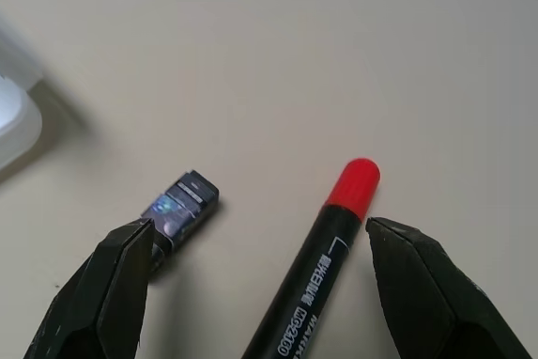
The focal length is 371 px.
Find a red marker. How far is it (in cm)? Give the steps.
Position in the image: (318, 272)
Endpoints: (292, 262), (333, 284)
Span in the image = sqrt((333 - 292)**2 + (284 - 262)**2) = 47 px
Physical span ~ 1.7 cm
Distance from the camera = focal length * physical span / span in the image = 371 * 1.7 / 47 = 13.4 cm
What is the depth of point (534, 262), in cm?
16.0
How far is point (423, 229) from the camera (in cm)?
16.3
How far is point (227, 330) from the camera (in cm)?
14.0
